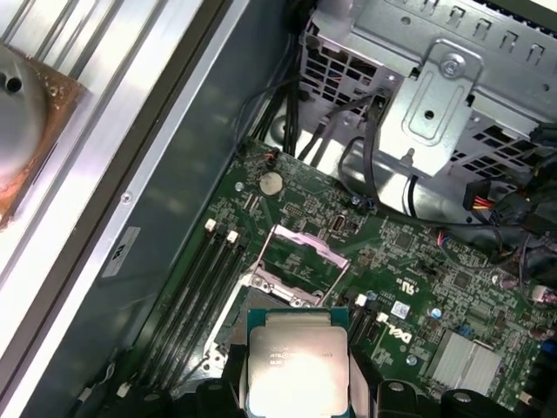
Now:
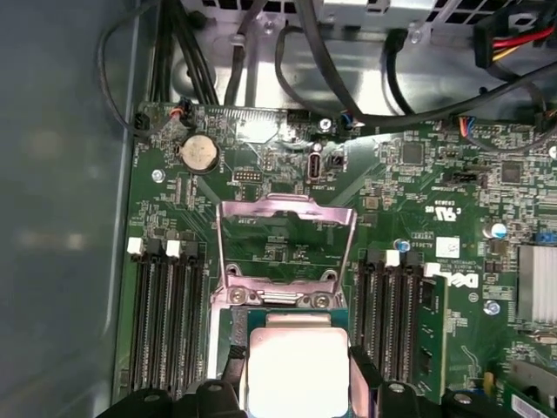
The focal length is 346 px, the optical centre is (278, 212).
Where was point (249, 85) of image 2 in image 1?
[319, 151]
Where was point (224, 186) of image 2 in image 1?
[276, 210]
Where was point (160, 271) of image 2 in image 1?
[216, 245]
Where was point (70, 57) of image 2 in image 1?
[230, 112]
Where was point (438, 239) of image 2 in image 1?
[396, 301]
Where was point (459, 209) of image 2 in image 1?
[417, 289]
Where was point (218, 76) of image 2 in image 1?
[302, 135]
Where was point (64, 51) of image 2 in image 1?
[230, 110]
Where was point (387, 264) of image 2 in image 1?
[356, 302]
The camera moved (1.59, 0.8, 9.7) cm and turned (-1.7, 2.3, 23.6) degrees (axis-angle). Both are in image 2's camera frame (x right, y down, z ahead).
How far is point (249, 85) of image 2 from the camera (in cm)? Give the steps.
Match in image 1: (319, 151)
Lens distortion: small
Corrected for the turn = (319, 151) rotated by (1.7, -2.3, -23.6) degrees = (276, 132)
Parallax in y = 132 − 85 = 47 px
Pixels from centre = 132 − 212 = -80 px
Depth = (focal length × move down − pixels from centre × move ahead) / parallax = (346 × 0.8 − (-80) × 9.7) / 47 = (276.8 − (-776)) / 47 = 1052.8 / 47 = 22.4 cm
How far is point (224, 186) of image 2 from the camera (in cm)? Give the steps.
Match in image 1: (276, 210)
Lens distortion: small
Corrected for the turn = (276, 210) rotated by (1.7, -2.3, -23.6) degrees = (260, 204)
Parallax in x = 260 − 224 = 36 px
Pixels from centre = 260 − 278 = -18 px
Depth = (focal length × move right − pixels from centre × move ahead) / parallax = (346 × 1.59 − (-18) × 9.7) / 36 = (550.14 − (-174.6)) / 36 = 724.74 / 36 = 20.1 cm
